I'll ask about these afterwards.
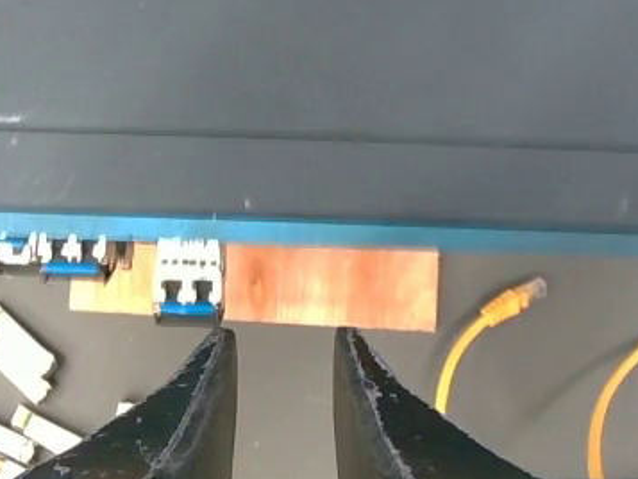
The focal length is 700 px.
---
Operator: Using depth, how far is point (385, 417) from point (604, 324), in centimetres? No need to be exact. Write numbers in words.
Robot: Thirty-seven centimetres.
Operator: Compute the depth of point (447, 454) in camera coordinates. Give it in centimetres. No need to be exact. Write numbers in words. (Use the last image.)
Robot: Eight centimetres.
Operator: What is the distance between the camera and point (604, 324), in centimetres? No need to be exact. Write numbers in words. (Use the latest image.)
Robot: Forty-two centimetres.
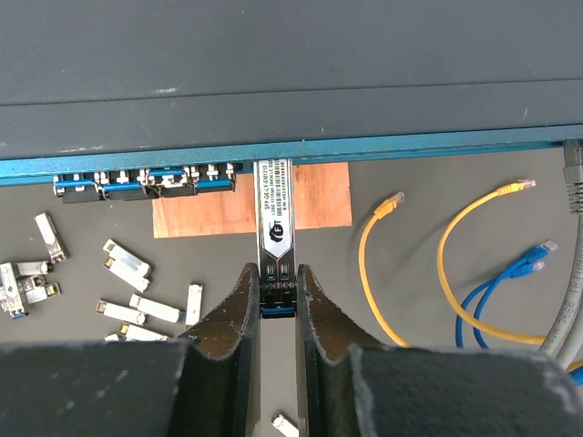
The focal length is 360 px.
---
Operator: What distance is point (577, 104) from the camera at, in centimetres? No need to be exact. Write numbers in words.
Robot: Twelve centimetres.
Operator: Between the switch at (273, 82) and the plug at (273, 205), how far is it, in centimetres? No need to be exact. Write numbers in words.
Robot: Four centimetres.
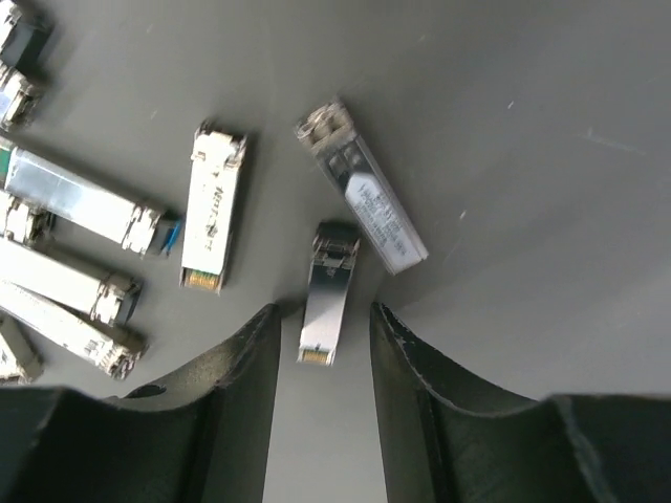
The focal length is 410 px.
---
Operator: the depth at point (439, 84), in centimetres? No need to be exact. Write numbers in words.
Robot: Eleven centimetres.
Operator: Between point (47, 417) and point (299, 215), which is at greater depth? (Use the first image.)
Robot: Point (47, 417).
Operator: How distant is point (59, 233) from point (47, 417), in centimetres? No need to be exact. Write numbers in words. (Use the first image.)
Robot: Thirty-three centimetres.
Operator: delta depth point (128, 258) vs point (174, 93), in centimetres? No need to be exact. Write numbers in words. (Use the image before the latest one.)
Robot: Twenty-eight centimetres.
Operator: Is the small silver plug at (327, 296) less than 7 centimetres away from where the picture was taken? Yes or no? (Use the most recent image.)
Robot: No.
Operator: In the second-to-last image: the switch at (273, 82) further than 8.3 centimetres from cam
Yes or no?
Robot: Yes.
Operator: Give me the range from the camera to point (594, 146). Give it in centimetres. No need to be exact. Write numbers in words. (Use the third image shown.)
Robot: Twelve centimetres.
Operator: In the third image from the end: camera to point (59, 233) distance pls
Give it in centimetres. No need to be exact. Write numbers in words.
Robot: Thirteen centimetres.
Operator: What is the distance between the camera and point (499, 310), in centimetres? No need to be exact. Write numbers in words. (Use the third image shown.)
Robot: Fifteen centimetres.
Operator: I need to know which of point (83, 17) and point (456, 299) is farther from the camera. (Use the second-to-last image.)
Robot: Point (456, 299).
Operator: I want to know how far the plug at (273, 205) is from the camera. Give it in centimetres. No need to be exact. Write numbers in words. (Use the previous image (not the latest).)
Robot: Thirteen centimetres.
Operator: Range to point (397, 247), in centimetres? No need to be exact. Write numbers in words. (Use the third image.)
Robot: Thirteen centimetres.
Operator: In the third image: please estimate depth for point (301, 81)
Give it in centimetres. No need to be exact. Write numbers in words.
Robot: Eleven centimetres.
